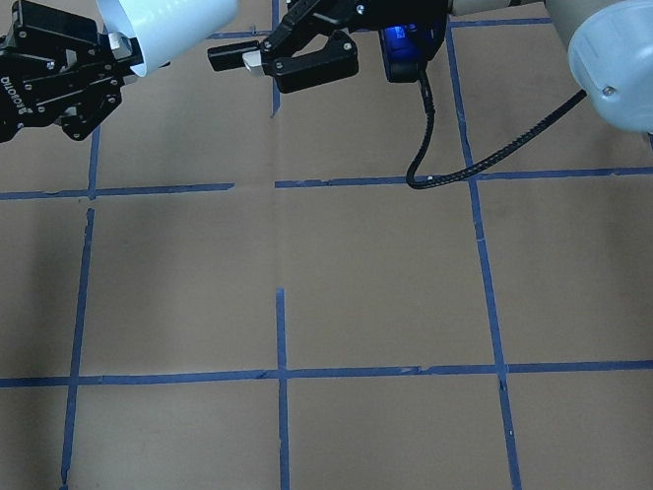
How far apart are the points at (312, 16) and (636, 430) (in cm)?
58.9
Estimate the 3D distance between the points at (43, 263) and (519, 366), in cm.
57.9
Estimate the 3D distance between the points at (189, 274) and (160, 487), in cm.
23.9
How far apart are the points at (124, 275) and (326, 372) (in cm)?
27.0
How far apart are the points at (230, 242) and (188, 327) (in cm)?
11.8
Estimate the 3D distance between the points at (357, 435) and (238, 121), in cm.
42.3
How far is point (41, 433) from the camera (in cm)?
77.4
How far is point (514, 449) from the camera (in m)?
0.74
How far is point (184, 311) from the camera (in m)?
0.82
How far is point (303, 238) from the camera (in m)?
0.85
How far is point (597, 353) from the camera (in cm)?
77.5
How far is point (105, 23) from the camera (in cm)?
51.2
